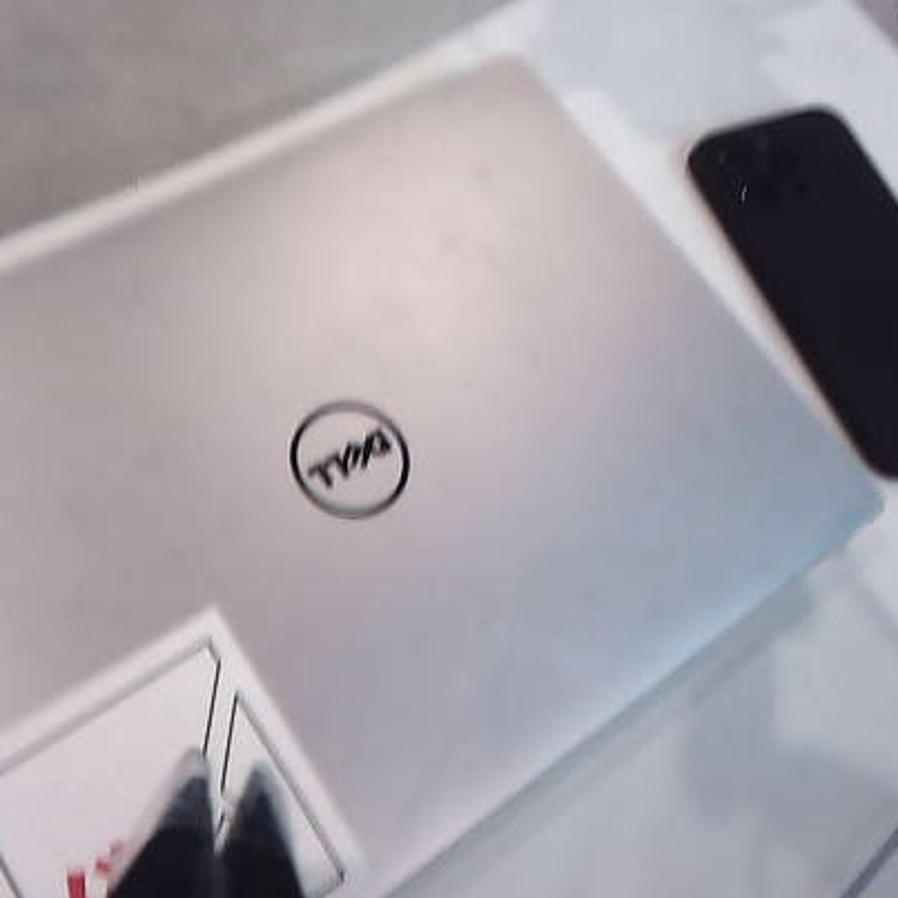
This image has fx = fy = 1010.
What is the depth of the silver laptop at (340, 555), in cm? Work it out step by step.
Real size ≈ 22.4 cm
Edge pixels: (164, 209), (476, 820)
Size in the image = sqrt((476 - 164)^2 + (820 - 209)^2) = 686 px
Distance = focal length * real size / size in the image = 1010 * 22.4 / 686 = 33.0 cm
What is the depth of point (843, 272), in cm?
41.4
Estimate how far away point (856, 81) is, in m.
0.475
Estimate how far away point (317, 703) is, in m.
0.302
